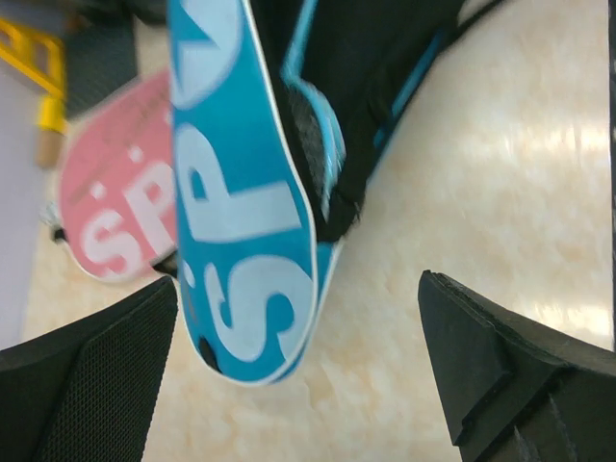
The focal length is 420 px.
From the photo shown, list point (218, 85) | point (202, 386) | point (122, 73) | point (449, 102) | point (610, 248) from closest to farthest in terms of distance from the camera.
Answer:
point (218, 85), point (610, 248), point (449, 102), point (202, 386), point (122, 73)

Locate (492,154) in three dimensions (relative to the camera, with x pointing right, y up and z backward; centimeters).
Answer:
(16.9, 7.0, -38.1)

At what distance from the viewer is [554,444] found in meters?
0.071

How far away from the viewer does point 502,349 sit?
0.086 m

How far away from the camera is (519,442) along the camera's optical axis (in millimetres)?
82

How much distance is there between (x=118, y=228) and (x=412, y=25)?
395 mm

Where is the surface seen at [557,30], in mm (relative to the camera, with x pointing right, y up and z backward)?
(226, 182, -375)

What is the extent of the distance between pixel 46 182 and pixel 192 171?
47.5 cm

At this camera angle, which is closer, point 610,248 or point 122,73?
point 610,248

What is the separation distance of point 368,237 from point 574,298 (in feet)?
0.596

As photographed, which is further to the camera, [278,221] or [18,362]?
[278,221]

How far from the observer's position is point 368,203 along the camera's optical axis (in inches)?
16.51

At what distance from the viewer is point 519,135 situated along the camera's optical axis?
1.229 ft

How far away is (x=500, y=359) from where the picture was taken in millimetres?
85

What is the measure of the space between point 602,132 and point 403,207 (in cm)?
17.5

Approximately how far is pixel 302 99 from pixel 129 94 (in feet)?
1.191

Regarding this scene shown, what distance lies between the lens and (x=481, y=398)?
93 millimetres

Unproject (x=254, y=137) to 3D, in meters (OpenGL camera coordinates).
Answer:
(-0.030, 0.052, -0.231)

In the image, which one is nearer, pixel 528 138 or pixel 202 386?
pixel 528 138

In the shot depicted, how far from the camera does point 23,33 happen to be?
1.844ft

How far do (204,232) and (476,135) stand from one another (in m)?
0.269

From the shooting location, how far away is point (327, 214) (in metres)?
0.253

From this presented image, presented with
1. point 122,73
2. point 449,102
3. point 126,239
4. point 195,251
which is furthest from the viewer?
point 122,73
